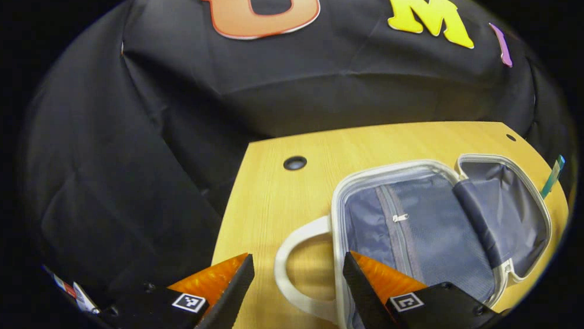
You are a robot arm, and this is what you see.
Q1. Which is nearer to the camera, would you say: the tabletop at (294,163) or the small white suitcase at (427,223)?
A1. The small white suitcase

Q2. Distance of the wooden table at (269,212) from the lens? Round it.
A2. 29 cm

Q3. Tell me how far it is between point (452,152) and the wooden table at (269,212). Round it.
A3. 45 cm

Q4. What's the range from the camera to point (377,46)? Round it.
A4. 33 cm

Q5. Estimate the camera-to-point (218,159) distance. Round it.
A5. 52 cm

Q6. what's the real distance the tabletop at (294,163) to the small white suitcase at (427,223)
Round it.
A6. 29 cm

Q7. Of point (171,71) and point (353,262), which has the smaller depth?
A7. Point (353,262)

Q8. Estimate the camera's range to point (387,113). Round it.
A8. 44 cm

